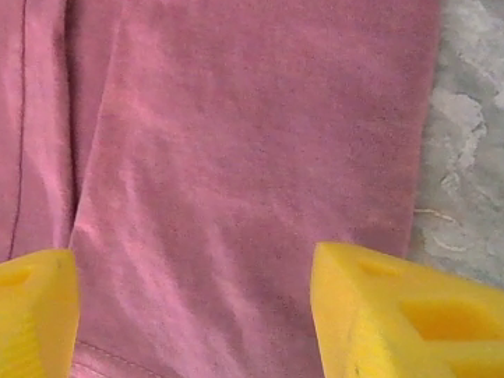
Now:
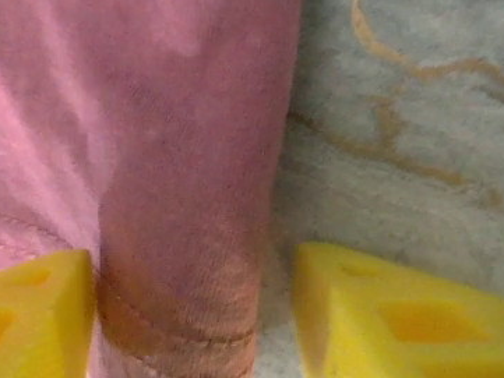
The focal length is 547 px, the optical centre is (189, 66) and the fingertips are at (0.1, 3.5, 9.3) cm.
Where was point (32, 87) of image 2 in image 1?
[195, 282]
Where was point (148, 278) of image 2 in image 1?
out of view
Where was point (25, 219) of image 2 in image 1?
[168, 377]
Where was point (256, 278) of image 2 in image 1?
out of view
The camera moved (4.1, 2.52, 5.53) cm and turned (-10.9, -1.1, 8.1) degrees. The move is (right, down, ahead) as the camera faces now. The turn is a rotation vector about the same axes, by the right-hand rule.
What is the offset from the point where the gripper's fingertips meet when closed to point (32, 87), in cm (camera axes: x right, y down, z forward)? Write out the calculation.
In image 1: (195, 282)
Lens distortion: small
Corrected for the turn = (195, 282) rotated by (10.9, 1.1, -8.1) degrees = (227, 166)
Shift in x = 227 - 32 = 195 px
Pixels from centre = 227 - 189 = 38 px
Depth = (focal length × move right - pixels from centre × move ahead) / shift = (547 × 4.1 - 38 × 5.53) / 195 = (2242.7 - 210.14) / 195 = 2032.56 / 195 = 10.4 cm
Right of the camera = (x - centre x) × depth / focal length = (32 - 189) × 10.4 / 547 = -3.0 cm
Down from the camera = (y - centre y) × depth / focal length = (87 - 66) × 10.4 / 547 = 0.4 cm
From the fingertips = (right, down, depth) - fingertips = (-3.0, 0.4, 10.4) - (0.1, 3.5, 9.3) = (-3.1, -3.1, 1.1) cm
Between the fingers? no
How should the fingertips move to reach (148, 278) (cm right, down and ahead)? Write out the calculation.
In image 1: out of view, so can't triangulate
Depth ≈ 8.6 cm
Right of the camera = (x - centre x) × depth / focal length = (148 - 189) × 8.6 / 547 = -0.6 cm
Down from the camera = (y - centre y) × depth / focal length = (278 - 66) × 8.6 / 547 = 3.3 cm
From the fingertips = (right, down, depth) - fingertips = (-0.6, 3.3, 8.6) - (0.1, 3.5, 9.3) = (-0.7, -0.2, -0.7) cm
Between the fingers? yes
